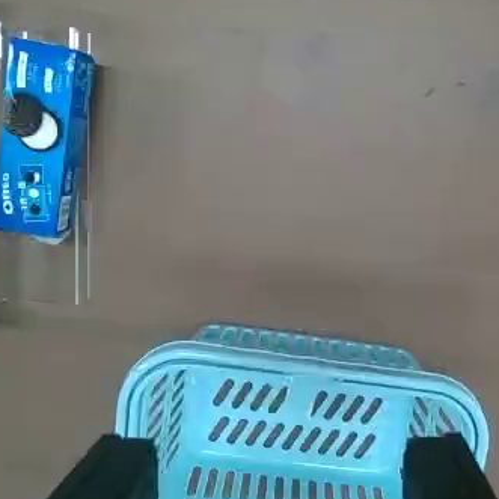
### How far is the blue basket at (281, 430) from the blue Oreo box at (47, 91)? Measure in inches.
17.3 inches

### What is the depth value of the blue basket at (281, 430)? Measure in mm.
689 millimetres

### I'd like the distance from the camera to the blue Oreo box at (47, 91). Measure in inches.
20.6 inches

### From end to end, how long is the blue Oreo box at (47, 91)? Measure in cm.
17.4 centimetres

